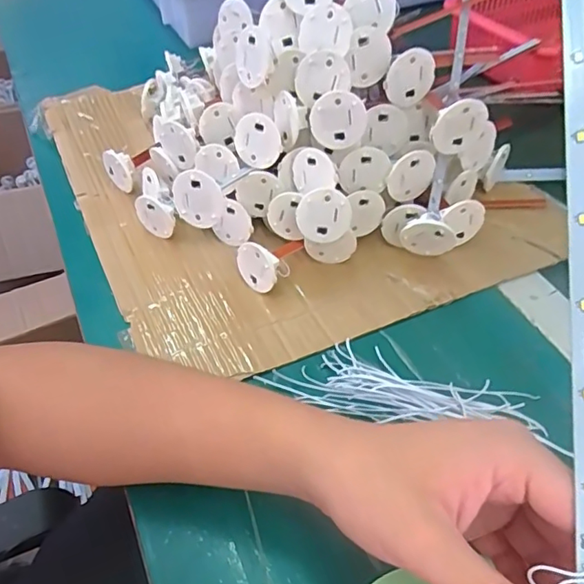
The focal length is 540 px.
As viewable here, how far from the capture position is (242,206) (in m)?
0.437

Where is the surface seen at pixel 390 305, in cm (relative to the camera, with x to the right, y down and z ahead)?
(6.9, 1.3, 40.5)

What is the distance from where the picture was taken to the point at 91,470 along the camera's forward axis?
0.281m

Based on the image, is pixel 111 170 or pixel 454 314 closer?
pixel 454 314

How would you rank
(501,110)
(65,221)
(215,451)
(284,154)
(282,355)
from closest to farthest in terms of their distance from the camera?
(215,451), (282,355), (284,154), (65,221), (501,110)

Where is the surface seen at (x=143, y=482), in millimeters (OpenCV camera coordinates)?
(-85, 108, 285)

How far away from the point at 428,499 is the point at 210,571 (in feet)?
0.452

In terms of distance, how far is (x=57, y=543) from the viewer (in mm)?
446

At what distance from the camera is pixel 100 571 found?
452 millimetres

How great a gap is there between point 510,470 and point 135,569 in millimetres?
393

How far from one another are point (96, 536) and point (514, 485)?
397mm

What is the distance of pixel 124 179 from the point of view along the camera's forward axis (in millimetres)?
492

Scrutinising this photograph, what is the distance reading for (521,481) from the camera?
20.2 cm

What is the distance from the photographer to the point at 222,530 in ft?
0.937

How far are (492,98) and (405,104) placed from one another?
178mm

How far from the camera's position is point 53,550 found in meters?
0.445

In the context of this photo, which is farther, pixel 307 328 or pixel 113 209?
pixel 113 209

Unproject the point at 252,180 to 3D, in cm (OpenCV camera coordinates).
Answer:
(-3.3, -8.2, 42.6)

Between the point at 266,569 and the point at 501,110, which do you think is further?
the point at 501,110

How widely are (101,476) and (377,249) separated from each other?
27.7cm

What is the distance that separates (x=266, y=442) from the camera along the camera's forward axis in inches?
9.45

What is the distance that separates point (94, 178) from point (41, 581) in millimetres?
379

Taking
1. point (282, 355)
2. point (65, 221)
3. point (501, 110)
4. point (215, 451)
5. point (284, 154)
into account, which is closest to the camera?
point (215, 451)
